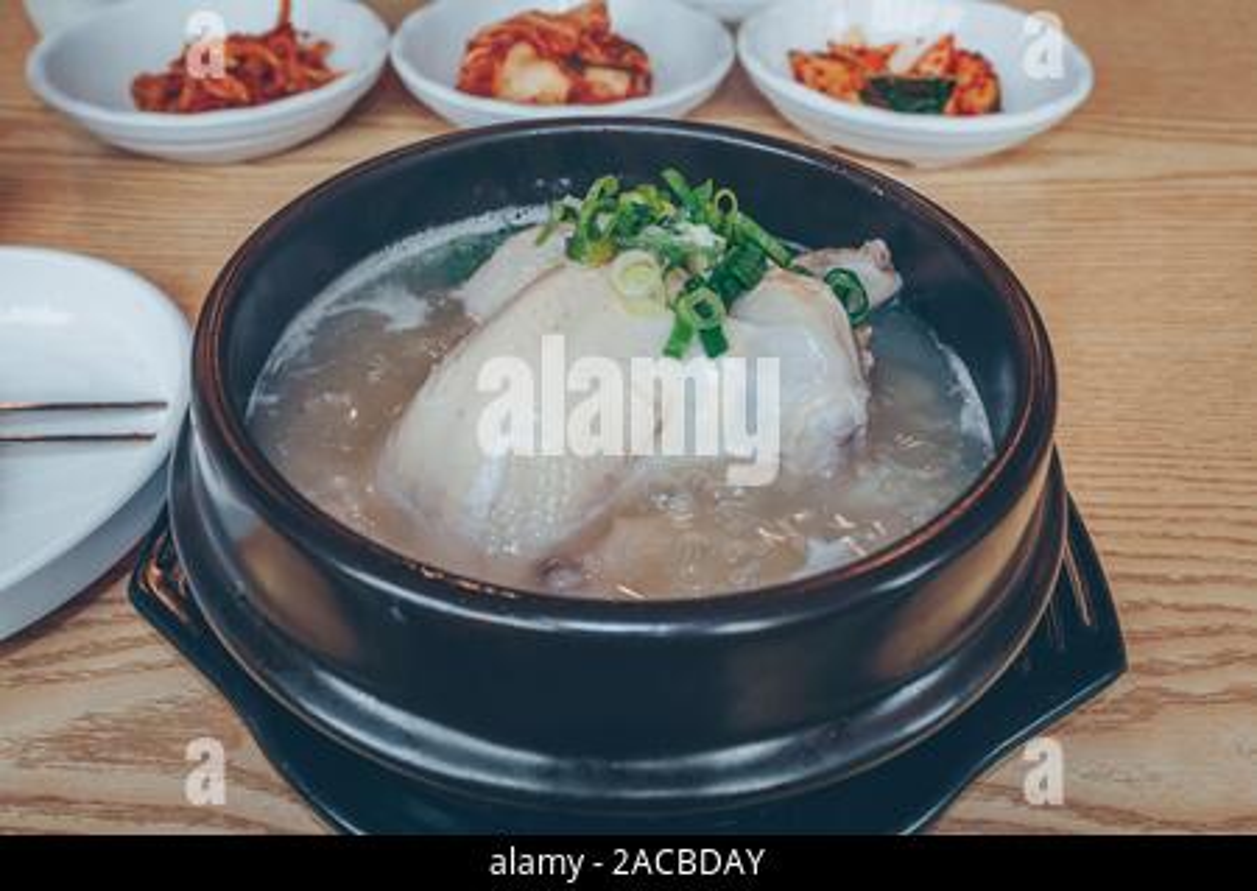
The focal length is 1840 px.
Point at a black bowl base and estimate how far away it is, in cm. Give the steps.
Location: (844, 805)
Edge pixels: (258, 738), (1121, 671)
Size in pixels = sqrt((1121 - 258)^2 + (738 - 671)^2) = 866 px
Actual size ≈ 18.7 cm
Depth = focal length * actual size / size in pixels = 1840 * 18.7 / 866 = 39.7 cm
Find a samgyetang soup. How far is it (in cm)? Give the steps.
Location: (624, 400)
Edge pixels: (255, 389), (981, 406)
Size in pixels = sqrt((981 - 255)^2 + (406 - 389)^2) = 726 px
Actual size ≈ 16.5 cm
Depth = focal length * actual size / size in pixels = 1840 * 16.5 / 726 = 41.8 cm
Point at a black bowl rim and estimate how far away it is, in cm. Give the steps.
Location: (629, 613)
Edge pixels: (194, 420), (1048, 437)
Size in pixels = sqrt((1048 - 194)^2 + (437 - 420)^2) = 854 px
Actual size ≈ 16.5 cm
Depth = focal length * actual size / size in pixels = 1840 * 16.5 / 854 = 35.6 cm
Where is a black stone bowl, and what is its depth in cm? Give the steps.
Location: (615, 657)
Edge pixels: (171, 506), (1060, 540)
Size in pixels = sqrt((1060 - 171)^2 + (540 - 506)^2) = 890 px
Actual size ≈ 17.6 cm
Depth = focal length * actual size / size in pixels = 1840 * 17.6 / 890 = 36.4 cm
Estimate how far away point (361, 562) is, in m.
0.35
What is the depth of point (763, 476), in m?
0.42
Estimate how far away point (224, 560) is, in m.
0.39
